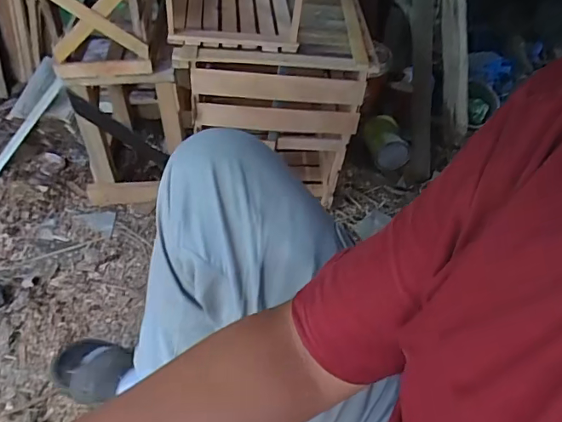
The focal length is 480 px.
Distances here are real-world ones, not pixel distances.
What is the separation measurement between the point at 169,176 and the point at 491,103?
4.813 feet

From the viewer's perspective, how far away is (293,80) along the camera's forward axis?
0.943 metres

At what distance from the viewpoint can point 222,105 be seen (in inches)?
37.90

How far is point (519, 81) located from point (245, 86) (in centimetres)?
128.7

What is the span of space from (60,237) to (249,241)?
0.833m

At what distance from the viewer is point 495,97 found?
1.661 metres

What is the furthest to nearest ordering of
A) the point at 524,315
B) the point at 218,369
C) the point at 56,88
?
1. the point at 56,88
2. the point at 218,369
3. the point at 524,315

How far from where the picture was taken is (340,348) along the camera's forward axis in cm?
32.9

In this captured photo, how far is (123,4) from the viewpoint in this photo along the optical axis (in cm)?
92.3

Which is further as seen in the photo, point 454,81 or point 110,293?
point 454,81

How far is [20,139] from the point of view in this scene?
1287 millimetres

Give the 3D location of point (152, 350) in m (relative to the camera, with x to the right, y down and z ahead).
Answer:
(-0.167, 0.182, 0.623)

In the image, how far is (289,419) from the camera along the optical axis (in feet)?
1.163

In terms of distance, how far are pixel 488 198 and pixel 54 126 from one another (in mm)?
1332

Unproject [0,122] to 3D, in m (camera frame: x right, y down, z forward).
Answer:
(-0.815, -0.258, 1.385)

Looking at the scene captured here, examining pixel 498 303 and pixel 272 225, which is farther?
pixel 272 225

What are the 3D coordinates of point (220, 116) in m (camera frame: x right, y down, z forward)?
(-0.124, -0.196, 0.987)

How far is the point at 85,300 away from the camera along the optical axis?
1.001 meters

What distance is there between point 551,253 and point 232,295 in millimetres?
317

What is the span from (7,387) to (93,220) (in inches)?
16.82

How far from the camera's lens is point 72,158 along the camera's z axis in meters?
1.318

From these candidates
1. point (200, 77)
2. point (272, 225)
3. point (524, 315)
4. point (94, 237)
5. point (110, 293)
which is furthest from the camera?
point (94, 237)

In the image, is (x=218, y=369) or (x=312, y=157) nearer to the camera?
(x=218, y=369)
